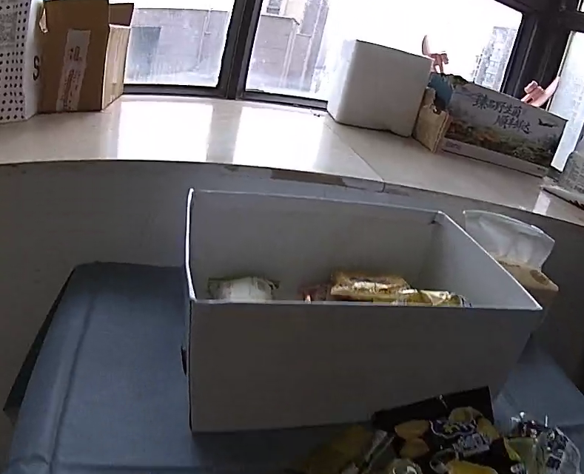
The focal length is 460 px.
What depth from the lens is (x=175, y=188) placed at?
1.713 feet

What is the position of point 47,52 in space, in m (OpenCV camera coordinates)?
(-0.441, -0.355, 0.691)

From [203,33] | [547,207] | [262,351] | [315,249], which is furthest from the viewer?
[203,33]

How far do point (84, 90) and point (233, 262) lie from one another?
1.645ft

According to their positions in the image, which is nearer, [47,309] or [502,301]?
[502,301]

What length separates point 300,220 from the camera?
0.491 meters

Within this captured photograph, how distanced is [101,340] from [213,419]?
15.9cm

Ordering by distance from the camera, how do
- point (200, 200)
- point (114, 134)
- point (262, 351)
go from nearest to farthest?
point (262, 351)
point (200, 200)
point (114, 134)

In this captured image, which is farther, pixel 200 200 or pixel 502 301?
pixel 200 200

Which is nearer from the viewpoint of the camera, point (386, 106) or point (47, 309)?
point (47, 309)

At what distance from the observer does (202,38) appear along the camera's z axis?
979 mm

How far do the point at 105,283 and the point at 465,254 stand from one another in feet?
1.333

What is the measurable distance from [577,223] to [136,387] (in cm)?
67.5

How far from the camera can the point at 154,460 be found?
0.961 feet

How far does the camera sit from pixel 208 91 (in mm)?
1010

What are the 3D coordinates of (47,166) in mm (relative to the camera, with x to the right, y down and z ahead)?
(-288, -97, 479)

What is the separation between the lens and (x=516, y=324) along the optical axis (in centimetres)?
34.3

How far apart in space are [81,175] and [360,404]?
0.398m

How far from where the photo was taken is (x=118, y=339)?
1.357 ft

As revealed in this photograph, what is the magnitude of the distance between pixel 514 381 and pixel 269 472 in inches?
11.77

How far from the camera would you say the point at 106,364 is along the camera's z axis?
37.8cm

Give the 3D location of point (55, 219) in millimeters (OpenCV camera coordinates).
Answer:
(-288, -35, 505)

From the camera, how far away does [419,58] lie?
855 millimetres
